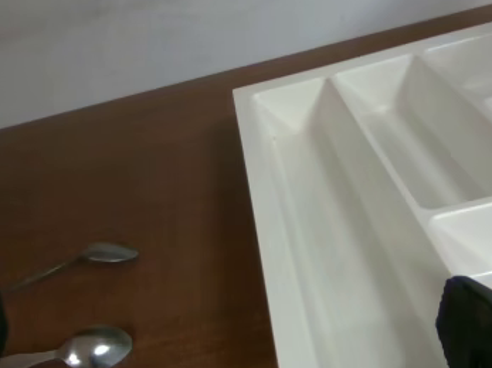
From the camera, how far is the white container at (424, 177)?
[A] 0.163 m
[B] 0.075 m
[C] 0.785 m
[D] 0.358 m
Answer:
D
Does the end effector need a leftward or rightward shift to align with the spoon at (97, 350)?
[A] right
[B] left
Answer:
B
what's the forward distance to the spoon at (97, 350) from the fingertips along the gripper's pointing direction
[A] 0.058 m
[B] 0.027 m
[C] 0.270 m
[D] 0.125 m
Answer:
D
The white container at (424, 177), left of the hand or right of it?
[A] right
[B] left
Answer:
A
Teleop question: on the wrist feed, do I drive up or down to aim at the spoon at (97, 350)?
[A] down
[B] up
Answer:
A
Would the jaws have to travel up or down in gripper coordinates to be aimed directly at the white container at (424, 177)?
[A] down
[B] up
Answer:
A
